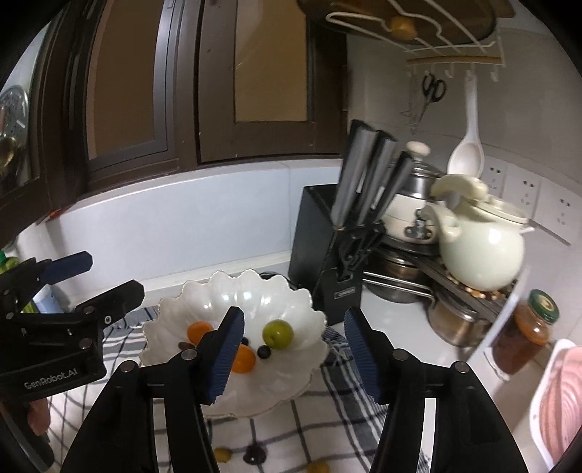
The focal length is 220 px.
<question>What depth would a depth sensor at the camera report for the white bowl @ (313, 349) (cm)? Round it. Just the number.</question>
<answer>30</answer>
<question>How much more distant from the viewpoint is the surface at (289, 237) than the surface at (168, 278) (cm)? Round it. Just the number.</question>
<answer>8</answer>
<question>Please tell me the depth of the cream teapot @ (480, 251) as seen from the camera. Use cm. Round it. Just the number.</question>
<answer>23</answer>
<question>How far away from the viewer does the surface at (267, 263) sit (cm)? Round it. Just the number.</question>
<answer>49</answer>
